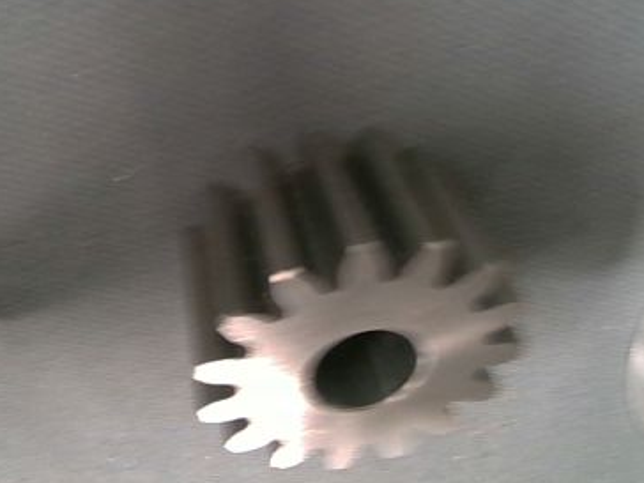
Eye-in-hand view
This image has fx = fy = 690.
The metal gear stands 2.3 centimetres high.
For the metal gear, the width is 4.0 centimetres.
